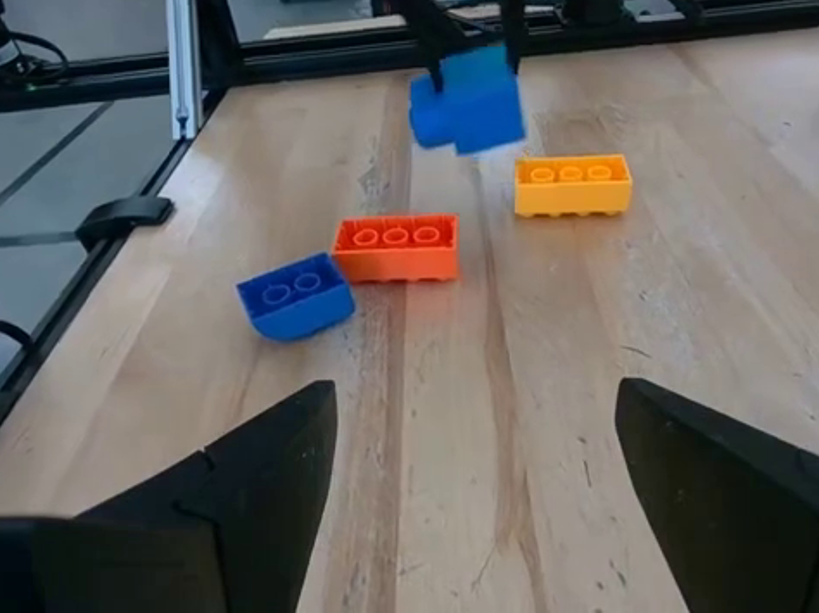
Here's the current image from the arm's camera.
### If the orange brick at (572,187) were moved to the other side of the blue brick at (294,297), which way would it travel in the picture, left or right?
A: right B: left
B

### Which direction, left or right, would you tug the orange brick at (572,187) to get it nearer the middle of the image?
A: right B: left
B

